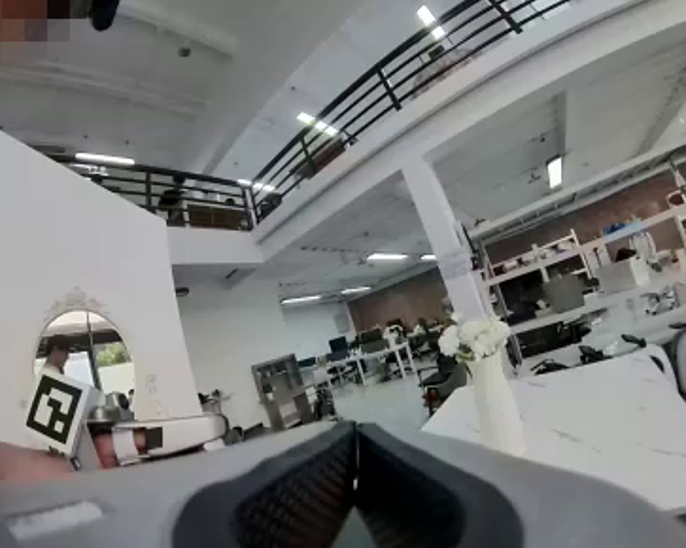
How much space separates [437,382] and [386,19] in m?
6.027

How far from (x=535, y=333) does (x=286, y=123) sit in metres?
6.391

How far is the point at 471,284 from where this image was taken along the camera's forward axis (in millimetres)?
2097

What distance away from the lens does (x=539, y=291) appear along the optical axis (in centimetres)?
530.2

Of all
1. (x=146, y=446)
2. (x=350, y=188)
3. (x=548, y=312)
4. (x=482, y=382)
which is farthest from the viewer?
(x=350, y=188)

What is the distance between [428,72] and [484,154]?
113.6 centimetres

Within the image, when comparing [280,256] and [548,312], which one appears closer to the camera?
[548,312]

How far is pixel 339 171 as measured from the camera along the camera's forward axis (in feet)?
9.260

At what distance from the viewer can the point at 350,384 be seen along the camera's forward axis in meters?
6.081

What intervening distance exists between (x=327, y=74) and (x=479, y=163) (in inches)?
151.43

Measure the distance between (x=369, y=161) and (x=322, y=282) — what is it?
320.4 centimetres

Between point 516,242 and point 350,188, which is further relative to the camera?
point 516,242

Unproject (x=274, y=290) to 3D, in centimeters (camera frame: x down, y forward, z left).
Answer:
(29.9, 533.4, 128.8)

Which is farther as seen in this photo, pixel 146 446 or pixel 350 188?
pixel 350 188

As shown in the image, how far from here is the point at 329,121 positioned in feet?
11.180

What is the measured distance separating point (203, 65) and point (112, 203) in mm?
4158

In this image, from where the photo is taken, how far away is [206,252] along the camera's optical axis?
336.1 cm

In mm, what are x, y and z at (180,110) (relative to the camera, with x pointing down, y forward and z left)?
(-3106, 4646, 3084)

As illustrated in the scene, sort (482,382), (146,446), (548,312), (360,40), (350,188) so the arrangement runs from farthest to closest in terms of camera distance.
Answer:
(360,40), (350,188), (548,312), (482,382), (146,446)

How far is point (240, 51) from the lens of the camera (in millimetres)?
3970

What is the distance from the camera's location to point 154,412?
115.2cm

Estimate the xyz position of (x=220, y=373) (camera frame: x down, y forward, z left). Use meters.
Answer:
(1.503, 4.051, 1.884)

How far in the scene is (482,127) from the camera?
2.078m
